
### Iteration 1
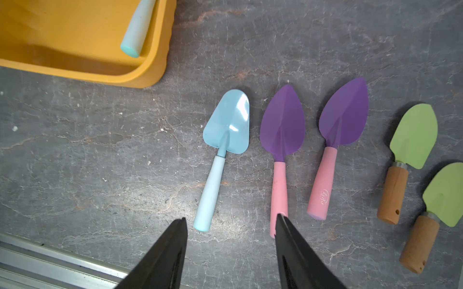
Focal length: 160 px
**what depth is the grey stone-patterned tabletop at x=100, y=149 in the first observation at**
About 264mm.

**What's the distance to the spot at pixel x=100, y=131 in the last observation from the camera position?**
Close to 265mm.


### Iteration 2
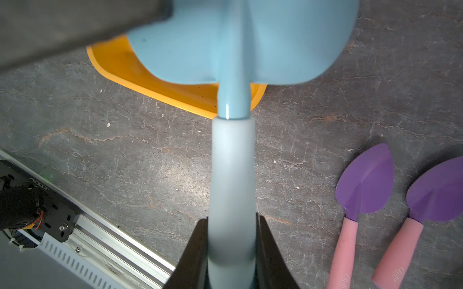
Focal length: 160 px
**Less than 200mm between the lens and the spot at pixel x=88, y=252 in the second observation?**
No.

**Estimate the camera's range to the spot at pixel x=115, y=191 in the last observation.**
That's 304mm.


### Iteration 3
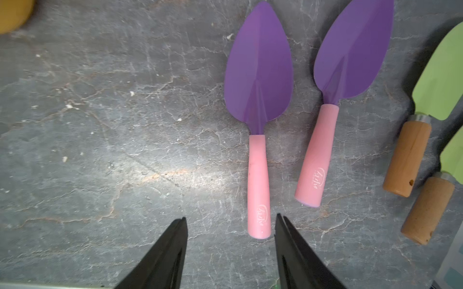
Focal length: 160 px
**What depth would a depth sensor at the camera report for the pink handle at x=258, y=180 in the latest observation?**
Close to 170mm.

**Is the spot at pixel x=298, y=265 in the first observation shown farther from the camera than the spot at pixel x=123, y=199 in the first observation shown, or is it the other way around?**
I think the spot at pixel x=123, y=199 in the first observation shown.


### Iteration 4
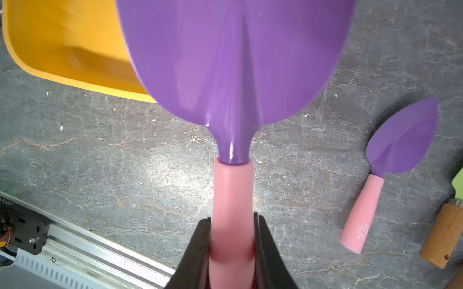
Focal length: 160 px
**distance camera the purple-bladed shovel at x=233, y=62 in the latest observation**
That's 57mm.

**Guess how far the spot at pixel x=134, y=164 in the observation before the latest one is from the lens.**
I'd say 183mm.


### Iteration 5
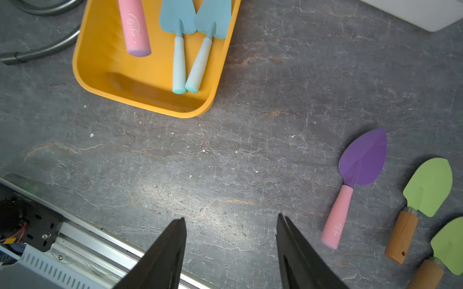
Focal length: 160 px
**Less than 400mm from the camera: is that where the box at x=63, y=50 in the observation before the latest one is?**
Yes.

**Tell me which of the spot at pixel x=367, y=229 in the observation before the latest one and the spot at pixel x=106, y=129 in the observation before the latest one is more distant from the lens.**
The more distant is the spot at pixel x=106, y=129 in the observation before the latest one.

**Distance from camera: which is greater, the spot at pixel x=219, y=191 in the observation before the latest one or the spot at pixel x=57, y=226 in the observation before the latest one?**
I think the spot at pixel x=57, y=226 in the observation before the latest one.

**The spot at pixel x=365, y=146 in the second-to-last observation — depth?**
The camera is 238mm from the spot at pixel x=365, y=146 in the second-to-last observation.

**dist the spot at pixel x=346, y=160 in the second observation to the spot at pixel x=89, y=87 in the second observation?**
I'd say 461mm.

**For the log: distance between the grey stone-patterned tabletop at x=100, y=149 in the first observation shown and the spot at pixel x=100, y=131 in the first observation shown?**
Around 29mm.

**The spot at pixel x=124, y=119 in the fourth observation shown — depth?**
It's about 271mm away.

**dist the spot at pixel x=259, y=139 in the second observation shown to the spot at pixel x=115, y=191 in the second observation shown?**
~282mm

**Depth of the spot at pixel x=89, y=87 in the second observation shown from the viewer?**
Around 300mm.

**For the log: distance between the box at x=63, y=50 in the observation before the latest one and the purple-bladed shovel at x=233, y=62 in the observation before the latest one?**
I get 340mm.

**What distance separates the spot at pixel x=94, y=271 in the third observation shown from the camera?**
Depth: 208mm.

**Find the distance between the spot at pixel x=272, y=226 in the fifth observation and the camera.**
About 308mm.

